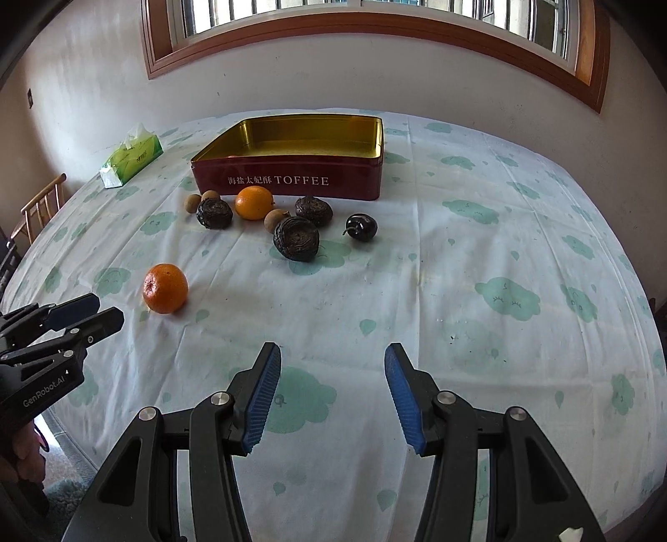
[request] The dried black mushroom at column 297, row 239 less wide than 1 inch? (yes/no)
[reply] No
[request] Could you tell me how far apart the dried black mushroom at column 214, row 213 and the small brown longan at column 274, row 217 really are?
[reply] About 2.6 inches
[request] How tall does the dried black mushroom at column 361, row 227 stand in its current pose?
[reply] About 0.8 inches
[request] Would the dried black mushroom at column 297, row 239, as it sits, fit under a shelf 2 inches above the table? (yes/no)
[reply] Yes
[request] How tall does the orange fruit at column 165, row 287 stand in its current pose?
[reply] About 1.3 inches
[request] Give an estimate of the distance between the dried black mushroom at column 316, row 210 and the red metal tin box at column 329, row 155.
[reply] About 2.5 inches
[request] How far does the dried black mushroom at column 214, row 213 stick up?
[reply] About 1.1 inches
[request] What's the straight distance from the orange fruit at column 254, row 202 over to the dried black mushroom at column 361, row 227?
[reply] About 4.2 inches
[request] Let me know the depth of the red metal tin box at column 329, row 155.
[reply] About 9.3 inches
